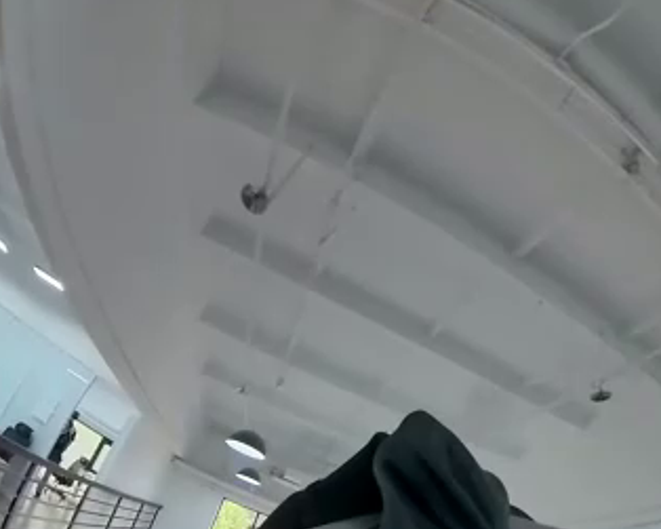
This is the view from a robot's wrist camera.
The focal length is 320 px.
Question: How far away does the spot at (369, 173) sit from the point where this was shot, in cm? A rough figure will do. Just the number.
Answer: 242

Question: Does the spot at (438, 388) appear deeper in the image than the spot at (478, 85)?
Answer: Yes

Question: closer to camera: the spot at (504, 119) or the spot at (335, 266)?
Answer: spot at (504, 119)

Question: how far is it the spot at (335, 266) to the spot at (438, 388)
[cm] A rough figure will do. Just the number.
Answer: 218

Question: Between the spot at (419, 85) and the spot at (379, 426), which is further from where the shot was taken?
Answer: spot at (379, 426)

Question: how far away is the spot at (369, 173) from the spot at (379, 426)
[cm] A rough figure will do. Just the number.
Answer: 405

